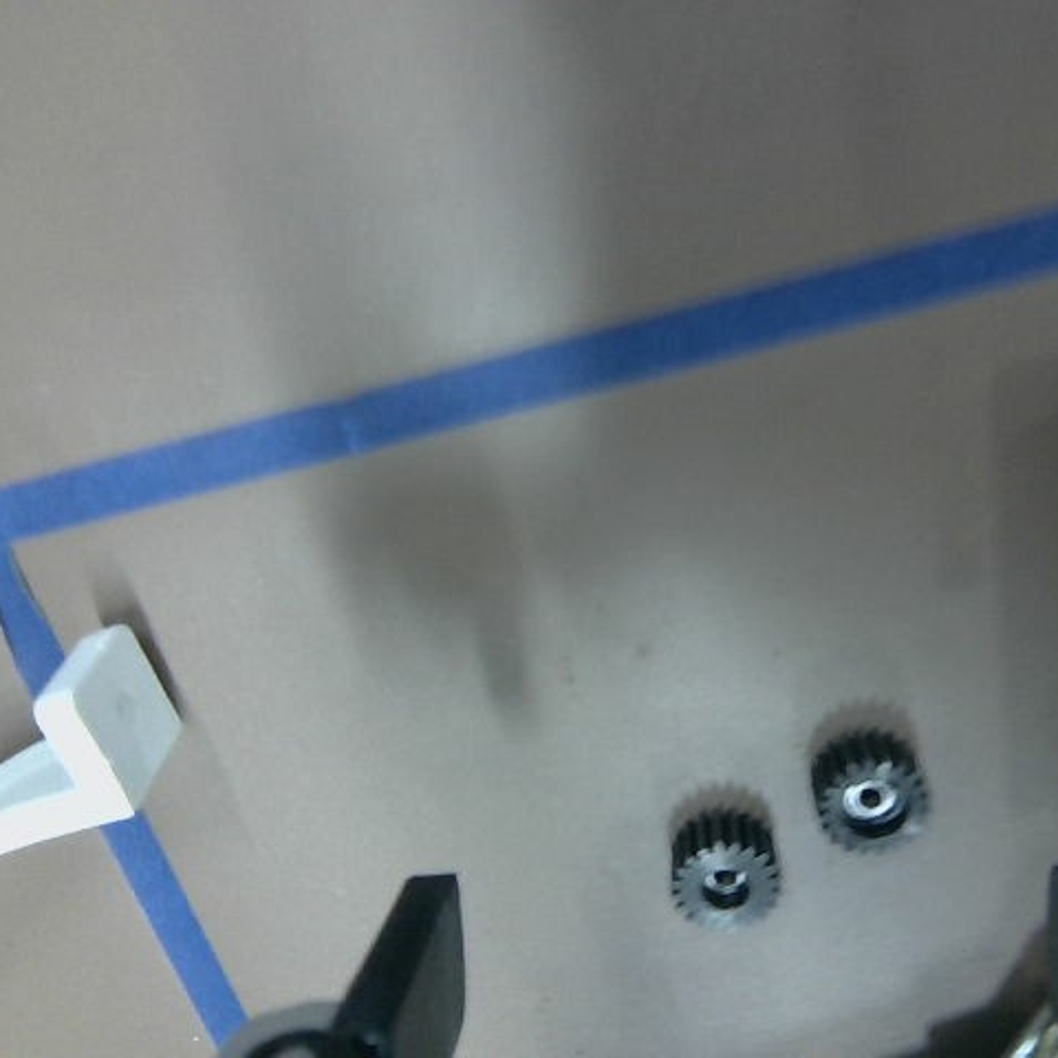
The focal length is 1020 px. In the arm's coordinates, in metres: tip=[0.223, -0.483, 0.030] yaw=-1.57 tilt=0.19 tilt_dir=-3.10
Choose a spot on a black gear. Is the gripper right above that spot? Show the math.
Black gear: pixel (867, 776)
Where the gripper would land: (731, 762)
Offset right in the picture ≈ 0.024 m
Offset up in the picture ≈ 0.002 m
Picture right, in the arm's axes = (cos(yaw), sin(yaw)) = (cos(-1.57), sin(-1.57)) = (0.001, -1.000)
Picture up, in the arm's axes = (-sin(yaw), cos(yaw)) = (1.000, 0.001)
Move = offset right × picture right + offset up × picture up = 0.024 × (0.001, -1.000) + 0.002 × (1.000, 0.001) = (0.002, -0.024) m
Goal = tip + move = (0.223, -0.483) + (0.002, -0.024) = (0.225, -0.507) m
Length of the move = √(0.002² + (-0.024)²) = 0.024 m
Lined up (within 0.02 m)? 0.024 ≥ 0.02, so no
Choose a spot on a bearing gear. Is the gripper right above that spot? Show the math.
Bearing gear: pixel (724, 854)
Where the gripper would land: (731, 762)
Offset right in the picture ≈ -0.002 m
Offset up in the picture ≈ -0.019 m
Picture right, in the arm's axes = (cos(yaw), sin(yaw)) = (cos(-1.57), sin(-1.57)) = (0.001, -1.000)
Picture up, in the arm's axes = (-sin(yaw), cos(yaw)) = (1.000, 0.001)
Move = offset right × picture right + offset up × picture up = -0.002 × (0.001, -1.000) + (-0.019) × (1.000, 0.001) = (-0.019, 0.002) m
Goal = tip + move = (0.223, -0.483) + (-0.019, 0.002) = (0.204, -0.481) m
Length of the move = √((-0.019)² + 0.002²) = 0.019 m
Lined up (within 0.02 m)? 0.019 < 0.02, so yes
